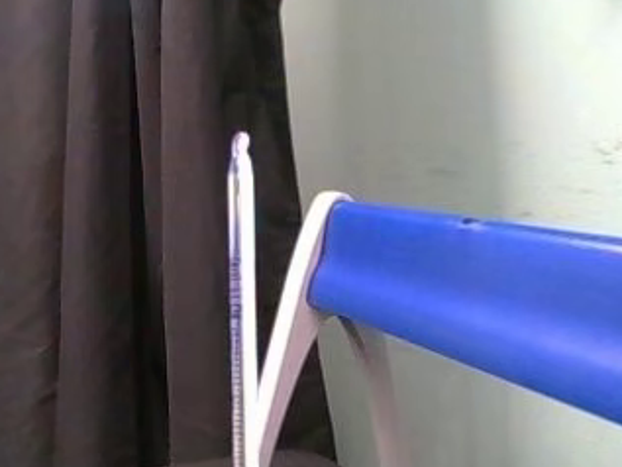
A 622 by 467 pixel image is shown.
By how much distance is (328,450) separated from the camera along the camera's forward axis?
1183 millimetres

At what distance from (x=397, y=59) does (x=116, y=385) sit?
58.1cm

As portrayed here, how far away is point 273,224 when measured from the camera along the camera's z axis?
1.040 meters

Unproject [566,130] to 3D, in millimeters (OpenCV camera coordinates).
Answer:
(257, -105, 836)

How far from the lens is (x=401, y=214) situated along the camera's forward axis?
0.443 metres

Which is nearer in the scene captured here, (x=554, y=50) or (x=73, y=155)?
(x=554, y=50)

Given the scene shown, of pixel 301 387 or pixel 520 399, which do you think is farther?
pixel 301 387

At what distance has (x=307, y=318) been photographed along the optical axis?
0.506 meters

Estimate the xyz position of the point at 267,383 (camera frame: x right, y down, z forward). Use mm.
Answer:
(-29, 98, 506)

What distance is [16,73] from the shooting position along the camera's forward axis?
1077 millimetres

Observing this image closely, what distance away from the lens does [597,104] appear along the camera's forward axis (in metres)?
0.799

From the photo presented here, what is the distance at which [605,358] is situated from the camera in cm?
30.9

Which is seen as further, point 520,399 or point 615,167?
point 520,399

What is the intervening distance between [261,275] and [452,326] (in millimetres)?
656

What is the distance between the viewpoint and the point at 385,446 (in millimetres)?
571

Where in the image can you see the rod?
(234, 332)

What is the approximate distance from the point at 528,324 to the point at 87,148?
0.759m

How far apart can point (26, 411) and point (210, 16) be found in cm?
62.3
